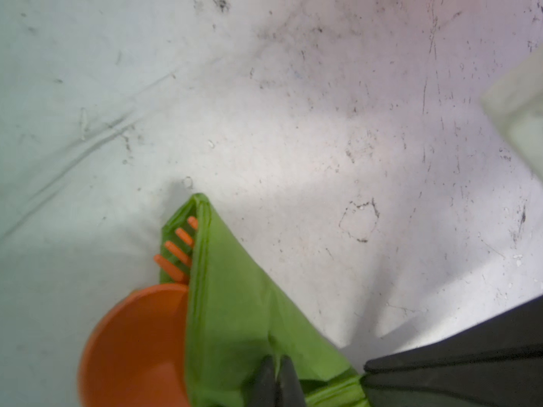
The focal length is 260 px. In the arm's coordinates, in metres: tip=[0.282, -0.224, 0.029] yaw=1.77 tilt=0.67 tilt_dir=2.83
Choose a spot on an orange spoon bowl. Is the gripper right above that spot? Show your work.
Orange spoon bowl: pixel (133, 396)
Going straight down, the gripper lands at: (263, 360)
Offset right in the picture ≈ -0.045 m
Offset up in the picture ≈ 0.004 m
Picture right, in the arm's axes = (cos(yaw), sin(yaw)) = (cos(1.77), sin(1.77)) = (-0.198, 0.980)
Picture up, in the arm's axes = (-sin(yaw), cos(yaw)) = (-0.980, -0.198)
Move = offset right · picture right + offset up · picture up = -0.045 · (-0.198, 0.980) + 0.004 · (-0.980, -0.198) = (0.005, -0.045) m
Goal = tip + move = (0.282, -0.224) + (0.005, -0.045) = (0.287, -0.269) m
Distance to move = √(0.005² + (-0.045)²) = 0.045 m
Lined up (within 0.02 m)? 0.045 ≥ 0.02, so no
